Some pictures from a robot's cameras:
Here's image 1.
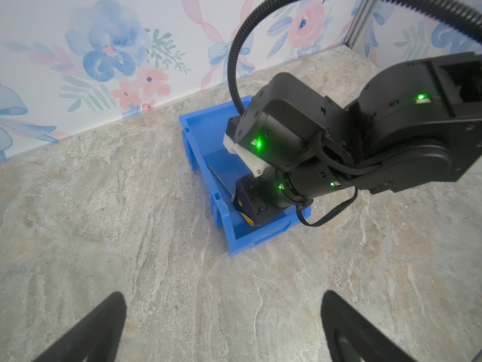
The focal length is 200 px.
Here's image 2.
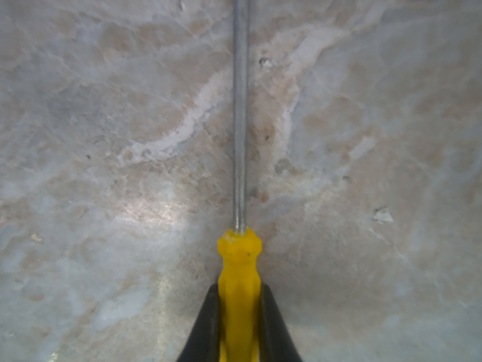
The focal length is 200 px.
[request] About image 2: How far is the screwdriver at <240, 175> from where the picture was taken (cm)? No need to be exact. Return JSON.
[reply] {"answer_cm": 8}
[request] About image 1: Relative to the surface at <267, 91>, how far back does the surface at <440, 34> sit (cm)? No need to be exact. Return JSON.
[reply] {"answer_cm": 47}
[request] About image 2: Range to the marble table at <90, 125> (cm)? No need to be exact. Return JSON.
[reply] {"answer_cm": 8}
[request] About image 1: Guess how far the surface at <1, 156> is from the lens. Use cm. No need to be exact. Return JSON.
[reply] {"answer_cm": 41}
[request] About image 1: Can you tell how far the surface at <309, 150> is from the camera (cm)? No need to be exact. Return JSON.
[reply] {"answer_cm": 18}
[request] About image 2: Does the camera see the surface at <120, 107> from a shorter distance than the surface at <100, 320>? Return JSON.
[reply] {"answer": true}
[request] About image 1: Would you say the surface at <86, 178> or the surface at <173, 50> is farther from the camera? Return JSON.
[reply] {"answer": "surface at <173, 50>"}
